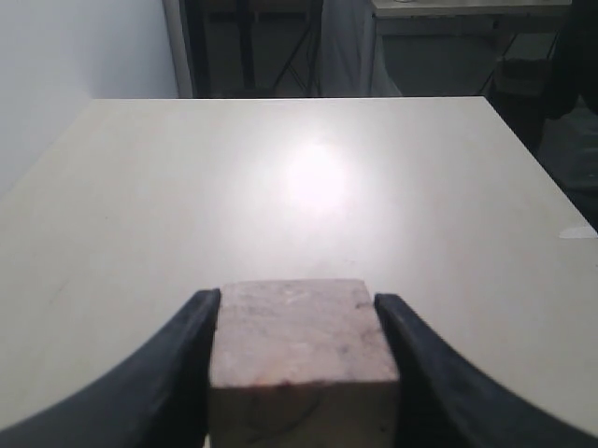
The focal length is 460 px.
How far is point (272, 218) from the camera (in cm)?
53.2
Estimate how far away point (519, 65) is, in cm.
213.7
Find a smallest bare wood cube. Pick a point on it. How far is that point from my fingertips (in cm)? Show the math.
Where the fingertips would meet: pixel (303, 325), depth: about 12.0 cm
Smallest bare wood cube: pixel (304, 377), depth: about 8.2 cm
Ahead = object depth - fingertip depth = 8.2 - 12.0 = -3.8 cm
Right of the fingertips: about 0.0 cm
Down from the fingertips: about -0.1 cm
Total distance = sqrt(ahead^2 + right^2 + down^2) = sqrt((-3.8)^2 + 0.0^2 + (-0.1)^2) = 3.8 cm
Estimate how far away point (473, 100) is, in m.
0.81
